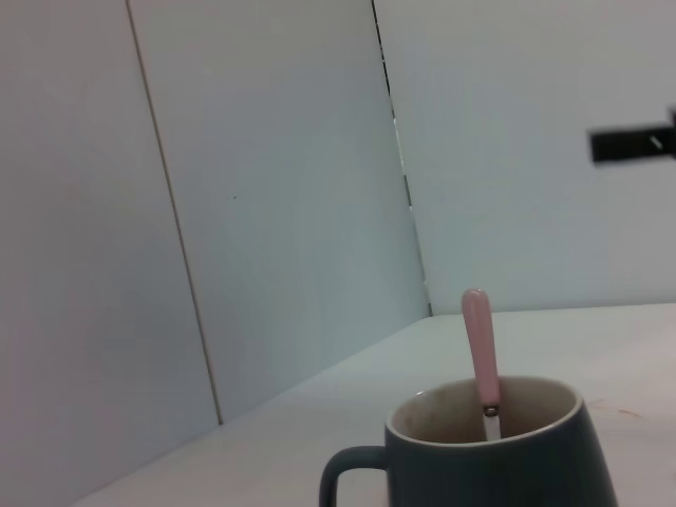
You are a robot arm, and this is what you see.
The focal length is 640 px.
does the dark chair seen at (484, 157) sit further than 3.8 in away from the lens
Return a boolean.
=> I can't tell, because I don't see any dark chair.
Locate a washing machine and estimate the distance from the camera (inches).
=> I can't answer that: there isn't a washing machine in the photo.
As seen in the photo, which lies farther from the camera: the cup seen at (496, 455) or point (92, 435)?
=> Point (92, 435).
